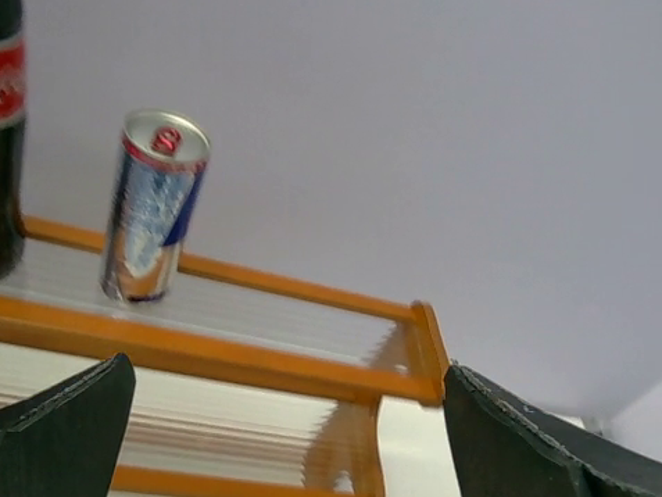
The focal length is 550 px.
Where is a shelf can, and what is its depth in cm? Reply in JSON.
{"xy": [154, 208], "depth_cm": 32.8}
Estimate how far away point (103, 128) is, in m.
0.519
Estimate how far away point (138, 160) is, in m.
0.310
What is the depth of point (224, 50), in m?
0.477
